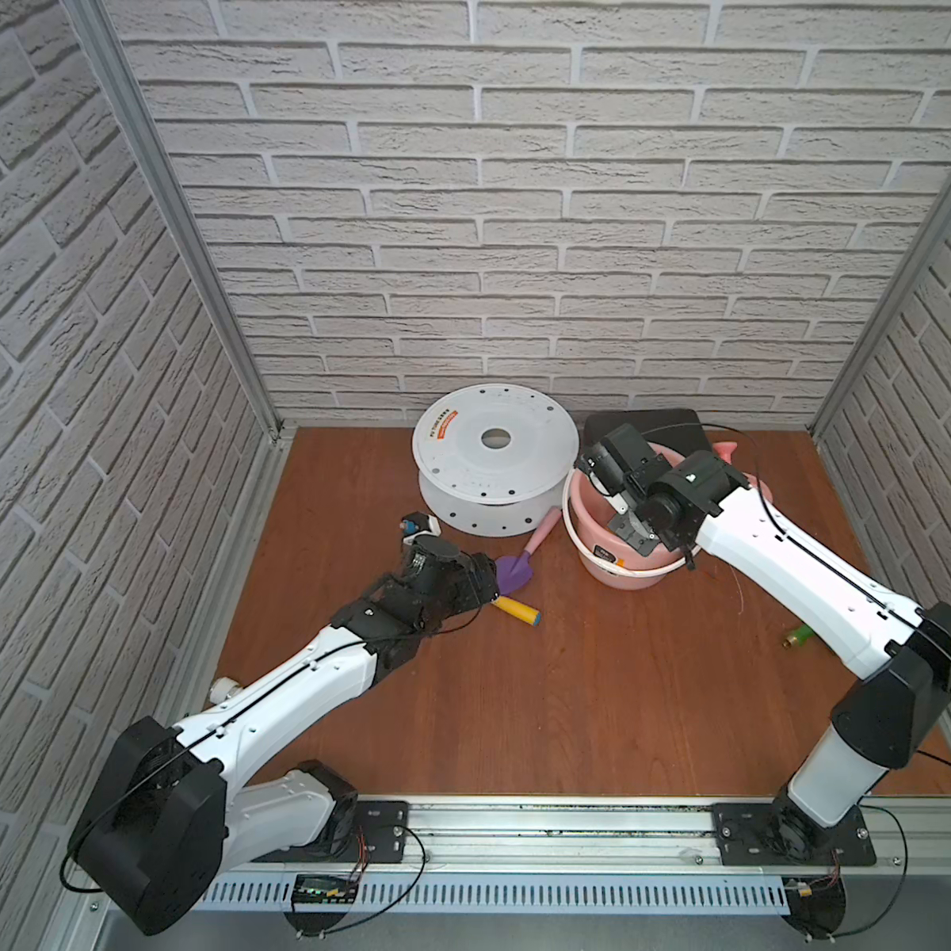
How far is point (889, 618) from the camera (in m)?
0.46
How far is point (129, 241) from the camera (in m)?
0.81
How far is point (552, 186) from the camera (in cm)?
88.0
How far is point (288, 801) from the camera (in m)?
0.58
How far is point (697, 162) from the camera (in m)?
0.85
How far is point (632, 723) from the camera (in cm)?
85.1
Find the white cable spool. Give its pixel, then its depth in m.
(490, 461), 1.046 m
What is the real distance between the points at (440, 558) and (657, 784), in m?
0.46
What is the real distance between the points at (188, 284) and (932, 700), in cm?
113.8
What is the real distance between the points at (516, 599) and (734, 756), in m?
0.39
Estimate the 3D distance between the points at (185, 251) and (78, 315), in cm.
27.5
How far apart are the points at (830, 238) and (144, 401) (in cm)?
110.2
